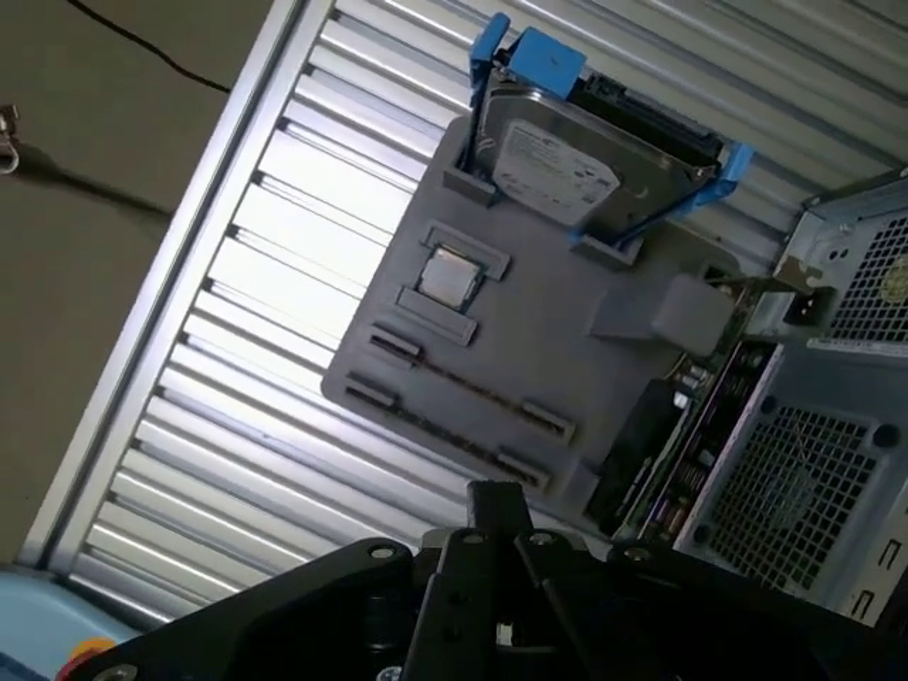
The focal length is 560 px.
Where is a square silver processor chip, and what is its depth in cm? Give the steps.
Location: (449, 280)
Opposite edges: (424, 265), (475, 292)
Span in the image = sqrt((475 - 424)^2 + (292 - 265)^2) = 58 px
True span ≈ 3.6 cm
Depth = focal length * true span / span in the image = 560 * 3.6 / 58 = 34.8 cm
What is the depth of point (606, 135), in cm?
22.4
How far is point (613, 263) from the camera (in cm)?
34.6
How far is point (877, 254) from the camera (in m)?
0.31
